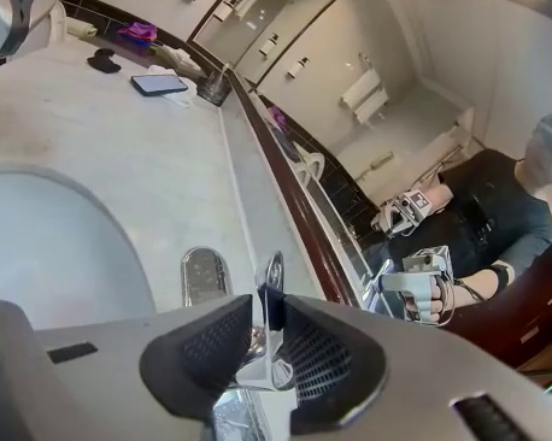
**Question:** What is the depth value of pixel (207,51)?
Options: 46 centimetres | 65 centimetres
**Answer:** 65 centimetres

**Question:** Quick check: how far is pixel (207,51) from pixel (157,86)?
Options: 126 centimetres | 39 centimetres | 85 centimetres | 58 centimetres
**Answer:** 58 centimetres

**Question:** Give me the depth of pixel (157,86).
Options: 24 centimetres | 11 centimetres | 35 centimetres | 17 centimetres
**Answer:** 35 centimetres

**Question:** Looking from the camera, how much further away is pixel (306,104) than pixel (240,46)?
Options: 28 centimetres | 20 centimetres | 39 centimetres
**Answer:** 39 centimetres

**Question:** Say the depth of pixel (424,159).
Options: 199 centimetres | 135 centimetres
**Answer:** 135 centimetres

**Question:** Which is closer to where the photo was taken from, pixel (250,178) or pixel (313,169)?
Options: pixel (250,178) | pixel (313,169)
**Answer:** pixel (250,178)

**Question:** Next, the distance between pixel (424,159) and pixel (306,104).
Options: 62 centimetres | 17 centimetres | 32 centimetres | 119 centimetres
**Answer:** 119 centimetres

